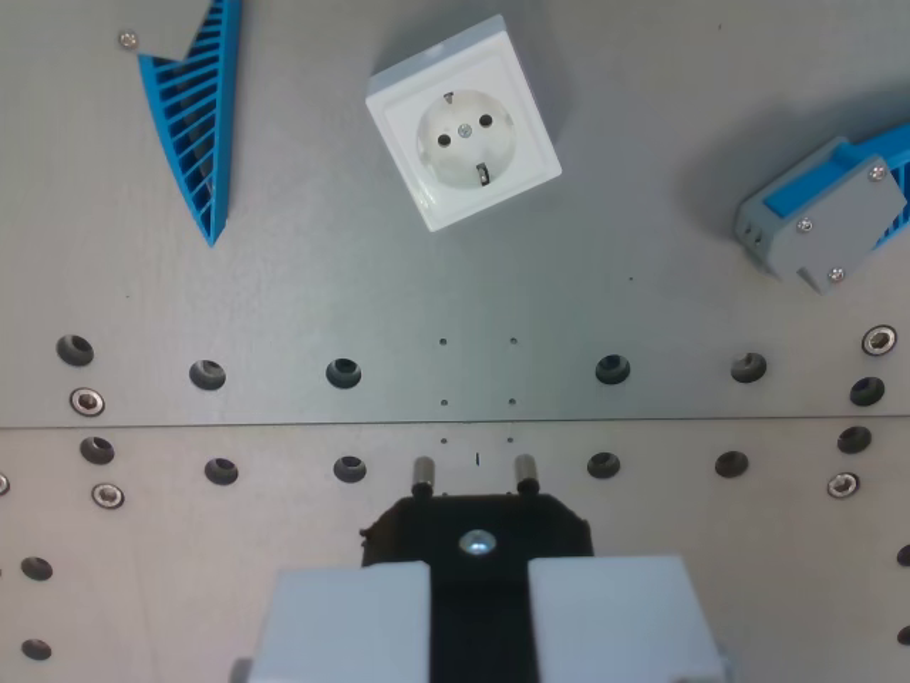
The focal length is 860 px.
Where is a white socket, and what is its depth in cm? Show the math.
Position in the image: (452, 110)
Endpoints: (393, 157), (531, 94)
Apparent size = √((531 - 393)² + (157 - 94)²) = 152 px
Physical size ≈ 5.9 cm
Depth = focal length · physical size / apparent size = 860 · 5.9 / 152 = 33.4 cm
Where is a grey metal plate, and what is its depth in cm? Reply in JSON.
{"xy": [677, 106], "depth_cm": 38.8}
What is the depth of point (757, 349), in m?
0.446
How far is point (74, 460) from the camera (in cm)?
46.9
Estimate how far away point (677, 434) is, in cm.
46.9
